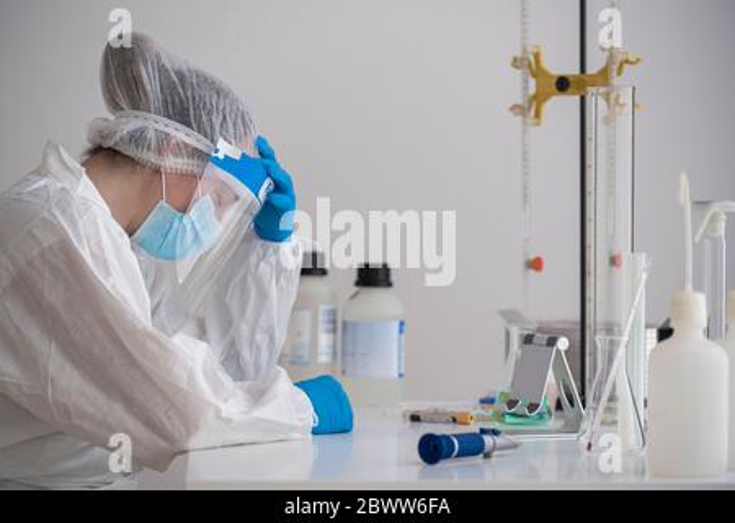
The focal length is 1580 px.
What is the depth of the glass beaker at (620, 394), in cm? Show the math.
Opposite edges: (596, 337), (596, 446)
Physical size ≈ 11.4 cm
Size in pixels = 446 - 337 = 109 px
Depth = focal length * physical size / size in pixels = 1580 * 11.4 / 109 = 165.2 cm
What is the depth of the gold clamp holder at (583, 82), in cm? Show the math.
Opposite edges: (511, 112), (624, 49)
Physical size ≈ 18.3 cm
Size in pixels = sqrt((624 - 511)^2 + (112 - 49)^2) = 129 px
Depth = focal length * physical size / size in pixels = 1580 * 18.3 / 129 = 224.1 cm
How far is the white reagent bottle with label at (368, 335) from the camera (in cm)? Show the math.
Opposite edges: (372, 264), (372, 404)
Physical size ≈ 20.4 cm
Size in pixels = 404 - 264 = 140 px
Depth = focal length * physical size / size in pixels = 1580 * 20.4 / 140 = 230.2 cm
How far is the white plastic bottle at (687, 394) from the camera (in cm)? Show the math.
Opposite edges: (691, 290), (686, 477)
Physical size ≈ 17.9 cm
Size in pixels = sqrt((691 - 686)^2 + (477 - 290)^2) = 187 px
Depth = focal length * physical size / size in pixels = 1580 * 17.9 / 187 = 151.2 cm
